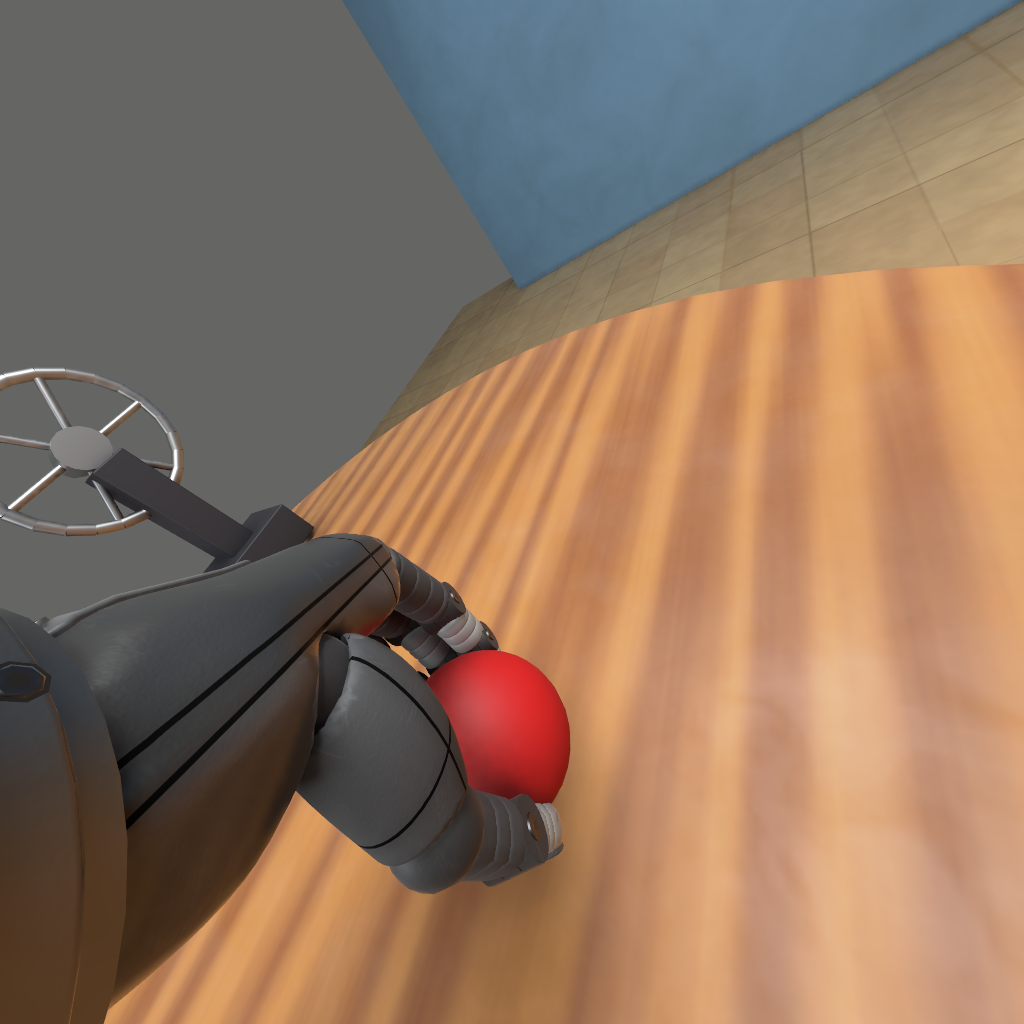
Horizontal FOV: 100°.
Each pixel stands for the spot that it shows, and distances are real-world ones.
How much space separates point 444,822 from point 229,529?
533 millimetres

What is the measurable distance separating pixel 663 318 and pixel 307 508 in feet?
1.78

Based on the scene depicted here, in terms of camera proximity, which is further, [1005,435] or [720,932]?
[1005,435]

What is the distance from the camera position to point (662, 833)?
0.15 metres

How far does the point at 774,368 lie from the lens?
26.5 centimetres

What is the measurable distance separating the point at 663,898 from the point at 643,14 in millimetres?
3489

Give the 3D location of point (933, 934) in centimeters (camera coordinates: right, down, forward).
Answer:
(10.7, 10.7, 10.9)

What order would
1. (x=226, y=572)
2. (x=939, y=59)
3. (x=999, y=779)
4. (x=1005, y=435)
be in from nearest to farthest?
(x=226, y=572)
(x=999, y=779)
(x=1005, y=435)
(x=939, y=59)

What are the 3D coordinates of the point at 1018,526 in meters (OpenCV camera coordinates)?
(0.177, 0.005, 0.149)

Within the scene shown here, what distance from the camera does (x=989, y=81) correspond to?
162.9 centimetres

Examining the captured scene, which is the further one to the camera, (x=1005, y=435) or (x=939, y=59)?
(x=939, y=59)

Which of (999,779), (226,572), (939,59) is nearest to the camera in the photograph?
(226,572)

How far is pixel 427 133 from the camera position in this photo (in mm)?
2963

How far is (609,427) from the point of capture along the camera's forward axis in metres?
0.33

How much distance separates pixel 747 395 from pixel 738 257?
211.6 cm

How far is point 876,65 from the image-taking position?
2120mm

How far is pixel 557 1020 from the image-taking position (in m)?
0.14

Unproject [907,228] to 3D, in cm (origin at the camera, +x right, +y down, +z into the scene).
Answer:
(128.1, -91.8, 138.7)

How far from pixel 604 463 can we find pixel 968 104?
259.2cm

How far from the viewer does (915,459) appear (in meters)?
0.18

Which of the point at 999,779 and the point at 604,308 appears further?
the point at 604,308

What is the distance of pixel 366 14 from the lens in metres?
2.58

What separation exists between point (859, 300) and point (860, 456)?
5.09 inches
